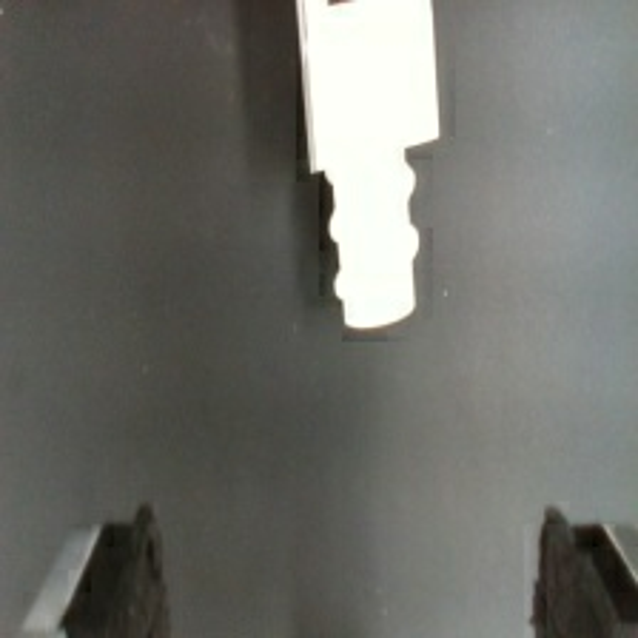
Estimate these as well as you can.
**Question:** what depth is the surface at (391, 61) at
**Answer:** 11.0 cm

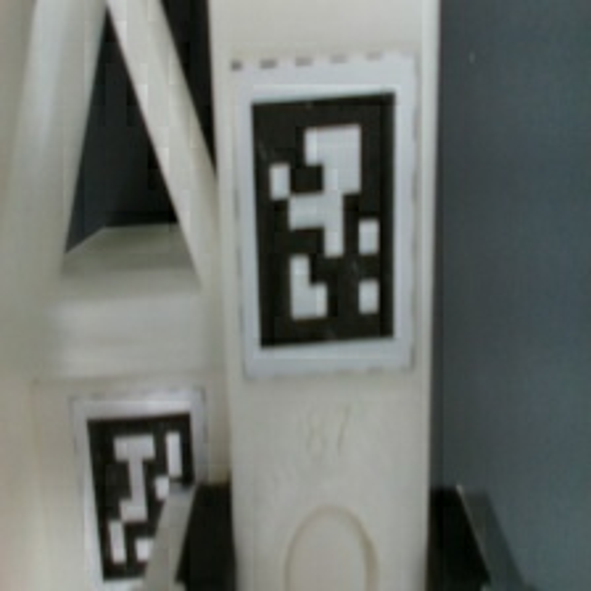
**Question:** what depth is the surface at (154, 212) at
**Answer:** 17.2 cm

